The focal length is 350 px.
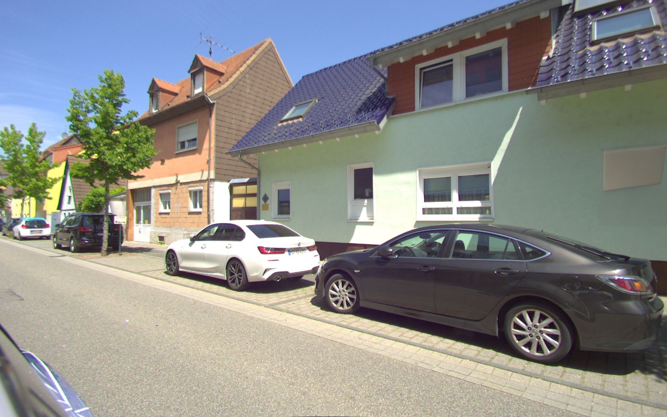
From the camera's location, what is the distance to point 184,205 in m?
17.8

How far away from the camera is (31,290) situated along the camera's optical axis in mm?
7338

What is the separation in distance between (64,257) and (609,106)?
18587 millimetres

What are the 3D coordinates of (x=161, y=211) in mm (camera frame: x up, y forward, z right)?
(-240, 19573, -9428)

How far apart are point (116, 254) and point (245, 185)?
6437 mm

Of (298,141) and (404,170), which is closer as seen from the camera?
(404,170)

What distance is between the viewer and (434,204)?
32.2ft

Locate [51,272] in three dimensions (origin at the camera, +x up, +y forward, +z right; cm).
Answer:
(-184, 1000, -798)

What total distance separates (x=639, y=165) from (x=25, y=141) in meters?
35.3

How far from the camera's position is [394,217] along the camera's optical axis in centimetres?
1015

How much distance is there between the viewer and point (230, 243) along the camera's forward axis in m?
7.30

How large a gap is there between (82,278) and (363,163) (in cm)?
837

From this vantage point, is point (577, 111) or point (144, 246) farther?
point (144, 246)

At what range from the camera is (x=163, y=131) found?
63.7ft

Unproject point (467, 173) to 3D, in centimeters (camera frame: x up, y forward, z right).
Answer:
(87, 902, 362)

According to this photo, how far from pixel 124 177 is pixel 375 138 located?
10.5m

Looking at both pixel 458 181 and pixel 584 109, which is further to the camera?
pixel 458 181

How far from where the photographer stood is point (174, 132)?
18.5m

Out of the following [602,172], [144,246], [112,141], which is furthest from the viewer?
[144,246]

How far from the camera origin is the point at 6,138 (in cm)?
2548

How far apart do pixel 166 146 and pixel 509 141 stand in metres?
17.3

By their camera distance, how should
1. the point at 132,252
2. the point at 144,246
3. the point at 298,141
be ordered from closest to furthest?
the point at 298,141 → the point at 132,252 → the point at 144,246

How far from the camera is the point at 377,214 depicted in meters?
10.5
